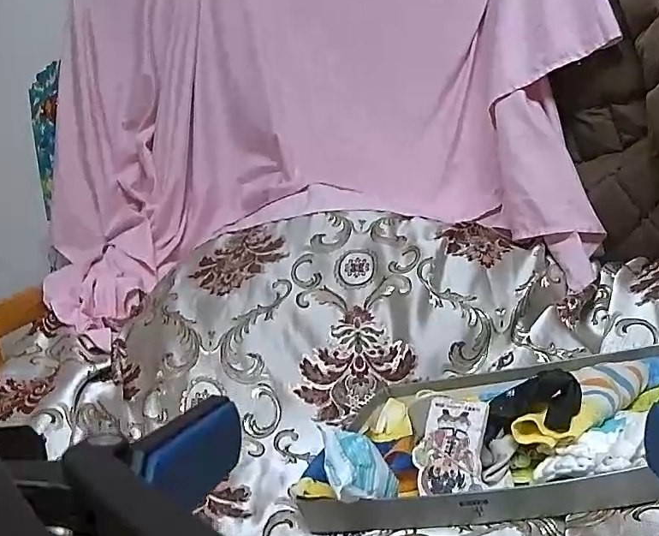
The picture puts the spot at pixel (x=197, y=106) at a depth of 1291 millimetres.
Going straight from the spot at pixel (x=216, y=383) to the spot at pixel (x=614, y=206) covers 605 millimetres.
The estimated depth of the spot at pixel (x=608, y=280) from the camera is 846 millimetres.
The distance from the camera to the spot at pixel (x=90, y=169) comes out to 1316 millimetres.
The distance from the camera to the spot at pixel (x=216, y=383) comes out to 782 millimetres.
